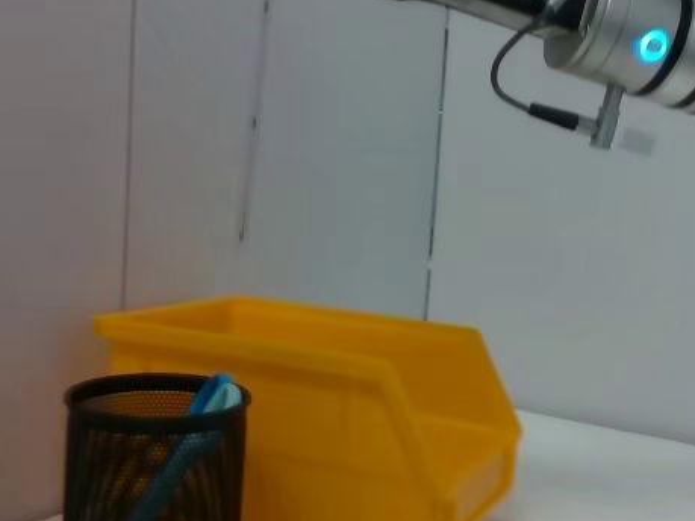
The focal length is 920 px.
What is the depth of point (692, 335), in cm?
83.2
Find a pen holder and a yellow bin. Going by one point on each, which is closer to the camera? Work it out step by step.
Pen holder: at (152, 496), depth: about 39.9 cm
Yellow bin: at (383, 430), depth: about 46.4 cm
Depths: 39.9 < 46.4
Closer to the camera: pen holder
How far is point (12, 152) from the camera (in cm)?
49.8
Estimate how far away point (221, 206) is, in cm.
65.2
